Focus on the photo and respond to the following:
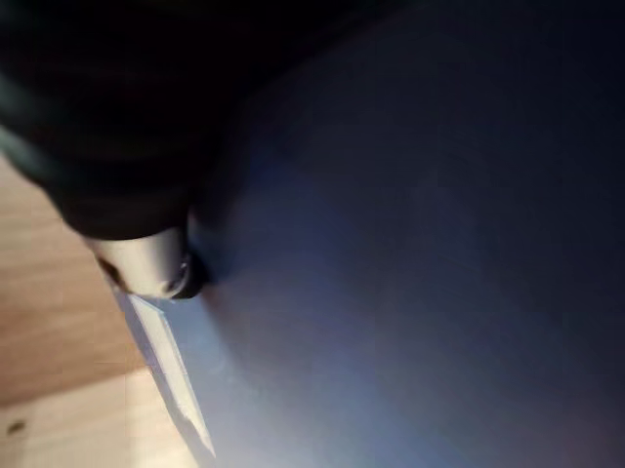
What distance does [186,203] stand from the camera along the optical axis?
0.265ft

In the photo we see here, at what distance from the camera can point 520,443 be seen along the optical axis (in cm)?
5.7

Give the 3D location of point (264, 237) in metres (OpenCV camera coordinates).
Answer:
(-0.009, -0.003, 0.082)

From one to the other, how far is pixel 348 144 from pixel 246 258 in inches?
1.91

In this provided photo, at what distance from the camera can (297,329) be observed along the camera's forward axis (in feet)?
0.288

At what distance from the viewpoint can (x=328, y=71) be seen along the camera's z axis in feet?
0.176

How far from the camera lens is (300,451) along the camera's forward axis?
11.8cm

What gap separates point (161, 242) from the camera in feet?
0.287

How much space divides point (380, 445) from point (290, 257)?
0.193 ft

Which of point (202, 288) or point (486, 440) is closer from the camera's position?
point (486, 440)

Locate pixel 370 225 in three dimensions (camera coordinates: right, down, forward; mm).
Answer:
(14, -5, 60)

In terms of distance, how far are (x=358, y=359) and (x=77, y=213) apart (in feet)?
0.244

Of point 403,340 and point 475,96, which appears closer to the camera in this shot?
point 475,96

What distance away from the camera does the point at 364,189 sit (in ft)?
0.189

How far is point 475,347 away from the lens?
0.181 ft

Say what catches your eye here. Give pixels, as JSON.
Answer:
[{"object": "blue folder", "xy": [420, 244]}]

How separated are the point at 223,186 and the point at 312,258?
0.109ft

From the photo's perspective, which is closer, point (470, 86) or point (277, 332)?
point (470, 86)
